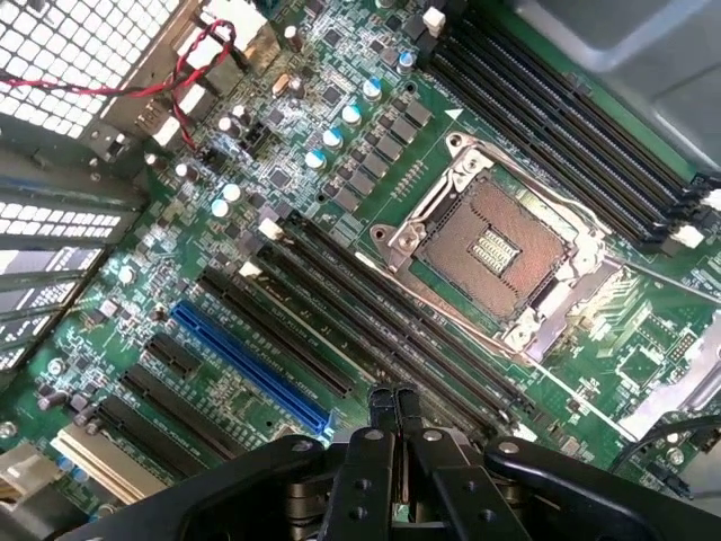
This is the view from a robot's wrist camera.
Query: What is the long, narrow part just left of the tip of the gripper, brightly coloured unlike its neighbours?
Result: It is a blue expansion card slot.
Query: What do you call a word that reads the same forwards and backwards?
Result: A palindrome
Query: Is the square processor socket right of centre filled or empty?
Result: The processor socket is empty.
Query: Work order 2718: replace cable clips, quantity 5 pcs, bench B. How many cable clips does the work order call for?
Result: 5 pcs
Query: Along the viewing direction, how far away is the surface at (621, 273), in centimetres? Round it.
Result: 21 cm
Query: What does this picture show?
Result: A green computer motherboard inside a metal case, with a black robotic gripper reaching in from the bottom edge.
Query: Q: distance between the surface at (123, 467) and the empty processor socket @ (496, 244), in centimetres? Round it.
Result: 21 cm
